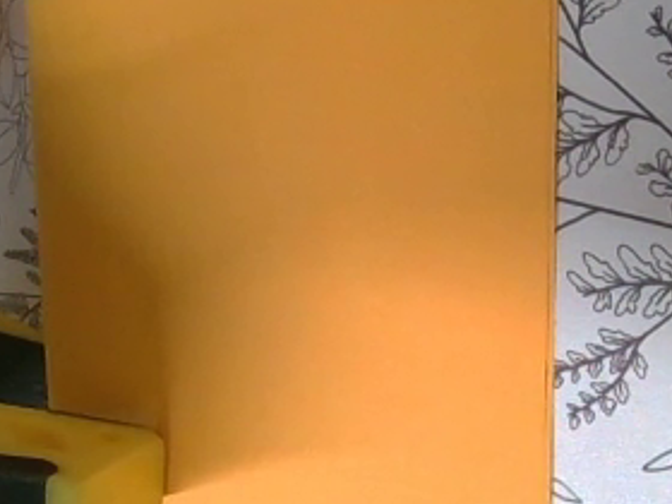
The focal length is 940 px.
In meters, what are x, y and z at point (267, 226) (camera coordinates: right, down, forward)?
(-0.011, -0.004, 0.149)

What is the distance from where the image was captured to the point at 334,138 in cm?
14.2

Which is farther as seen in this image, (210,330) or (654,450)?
(210,330)

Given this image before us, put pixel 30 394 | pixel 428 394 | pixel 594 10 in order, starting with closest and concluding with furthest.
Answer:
1. pixel 594 10
2. pixel 428 394
3. pixel 30 394

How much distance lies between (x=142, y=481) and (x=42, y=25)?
0.077 m

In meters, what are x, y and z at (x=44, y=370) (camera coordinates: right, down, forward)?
(-0.057, 0.023, 0.187)

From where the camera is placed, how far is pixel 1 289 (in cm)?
20.3

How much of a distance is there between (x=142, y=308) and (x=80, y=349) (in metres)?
0.016

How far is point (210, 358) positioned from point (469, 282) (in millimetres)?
47

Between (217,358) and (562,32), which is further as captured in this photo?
(217,358)

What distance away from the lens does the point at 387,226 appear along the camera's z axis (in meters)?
0.141

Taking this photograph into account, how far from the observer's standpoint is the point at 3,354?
0.184 meters

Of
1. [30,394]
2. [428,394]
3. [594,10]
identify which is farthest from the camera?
[30,394]

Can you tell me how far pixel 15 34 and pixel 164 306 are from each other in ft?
0.225

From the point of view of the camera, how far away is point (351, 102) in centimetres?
14.0

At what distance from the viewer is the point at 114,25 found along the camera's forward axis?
15.1 centimetres

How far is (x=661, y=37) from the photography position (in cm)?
11.8

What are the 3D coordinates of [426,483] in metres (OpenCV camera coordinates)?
(0.014, 0.036, 0.147)

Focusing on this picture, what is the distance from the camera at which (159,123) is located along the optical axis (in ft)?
0.499

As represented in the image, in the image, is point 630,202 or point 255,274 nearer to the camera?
point 630,202

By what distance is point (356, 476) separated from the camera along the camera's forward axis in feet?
0.500

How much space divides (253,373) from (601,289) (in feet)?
0.193

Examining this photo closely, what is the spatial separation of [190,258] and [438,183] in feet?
0.146
